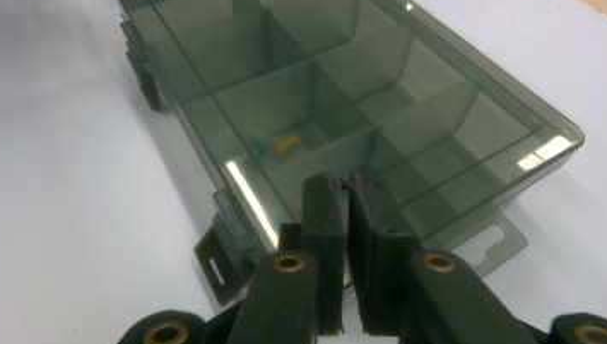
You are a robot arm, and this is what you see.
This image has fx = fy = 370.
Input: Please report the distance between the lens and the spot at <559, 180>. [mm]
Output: 189 millimetres.
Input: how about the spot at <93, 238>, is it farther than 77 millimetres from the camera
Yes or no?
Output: Yes.
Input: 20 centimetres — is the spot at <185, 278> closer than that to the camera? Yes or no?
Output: Yes.
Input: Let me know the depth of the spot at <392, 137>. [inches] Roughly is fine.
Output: 6 inches.
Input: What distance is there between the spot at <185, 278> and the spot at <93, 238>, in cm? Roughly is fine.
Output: 5 centimetres.
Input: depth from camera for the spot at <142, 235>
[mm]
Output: 167 millimetres.
